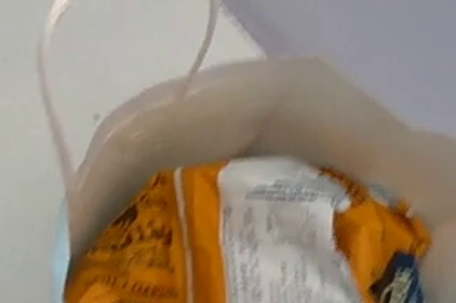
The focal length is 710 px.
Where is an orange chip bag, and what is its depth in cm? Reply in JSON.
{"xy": [229, 276], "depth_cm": 32.5}
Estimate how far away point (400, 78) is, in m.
0.57
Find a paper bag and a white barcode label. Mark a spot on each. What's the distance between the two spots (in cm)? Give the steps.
Paper bag: at (275, 107), depth ≈ 35.6 cm
White barcode label: at (295, 298), depth ≈ 32.4 cm
Difference across the image ≈ 9.4 cm
Depth difference = 35.6 − 32.4 = 3.2 cm
Total distance = √(difference across the image² + depth difference²) = √(9.4² + 3.2²) = 9.9 cm
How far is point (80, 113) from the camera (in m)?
0.59
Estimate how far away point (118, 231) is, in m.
0.32
